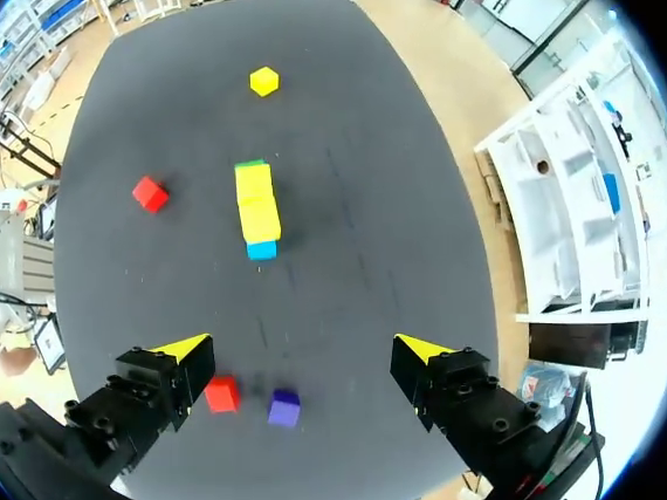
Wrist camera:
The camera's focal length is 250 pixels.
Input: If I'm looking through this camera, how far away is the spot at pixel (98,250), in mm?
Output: 222 mm
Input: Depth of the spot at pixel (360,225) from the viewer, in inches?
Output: 12 in
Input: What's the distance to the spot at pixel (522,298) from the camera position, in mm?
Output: 1266 mm
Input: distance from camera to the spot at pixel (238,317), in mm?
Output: 255 mm
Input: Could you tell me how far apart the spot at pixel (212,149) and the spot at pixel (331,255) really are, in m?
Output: 0.21 m
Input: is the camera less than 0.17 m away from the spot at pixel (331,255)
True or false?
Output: false
